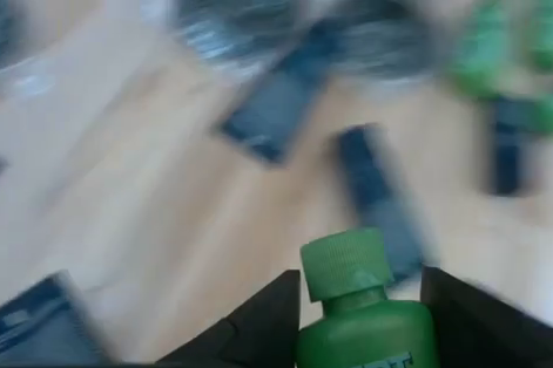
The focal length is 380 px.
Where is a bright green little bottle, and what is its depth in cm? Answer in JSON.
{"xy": [356, 345], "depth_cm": 8.3}
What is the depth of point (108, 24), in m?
0.239
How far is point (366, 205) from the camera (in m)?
0.236
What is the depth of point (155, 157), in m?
0.222
